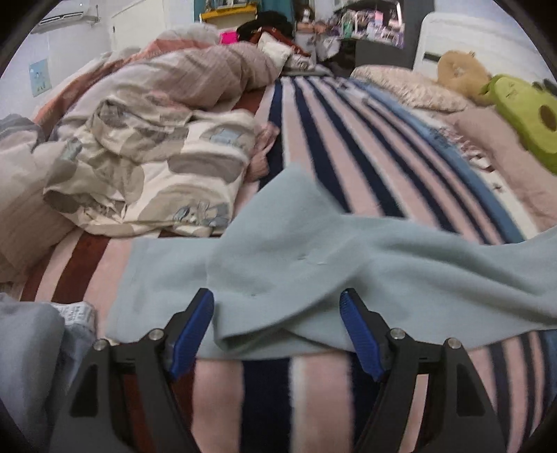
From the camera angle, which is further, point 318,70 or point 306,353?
point 318,70

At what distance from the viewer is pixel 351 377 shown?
113 millimetres

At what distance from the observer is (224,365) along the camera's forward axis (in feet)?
0.404

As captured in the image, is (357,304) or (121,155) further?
(121,155)

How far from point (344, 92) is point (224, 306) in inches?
30.80

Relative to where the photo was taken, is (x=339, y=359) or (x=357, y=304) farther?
(x=339, y=359)

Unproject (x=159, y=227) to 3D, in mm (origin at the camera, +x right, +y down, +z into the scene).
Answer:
(-128, -8, 208)

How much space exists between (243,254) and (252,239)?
0.012 meters

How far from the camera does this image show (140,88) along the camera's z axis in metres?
0.290

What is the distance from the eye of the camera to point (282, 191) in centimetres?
15.4

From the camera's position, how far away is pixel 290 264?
0.144 metres

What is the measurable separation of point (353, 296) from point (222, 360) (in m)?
0.097

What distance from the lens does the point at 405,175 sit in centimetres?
26.8

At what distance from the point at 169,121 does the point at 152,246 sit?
0.219 m

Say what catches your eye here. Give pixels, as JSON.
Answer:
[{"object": "pale blue pants", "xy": [313, 265]}]

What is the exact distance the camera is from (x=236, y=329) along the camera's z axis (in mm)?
119

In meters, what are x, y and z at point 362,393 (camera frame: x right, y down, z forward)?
(0.057, 0.105, 0.103)

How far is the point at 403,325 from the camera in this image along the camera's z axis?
4.90 inches
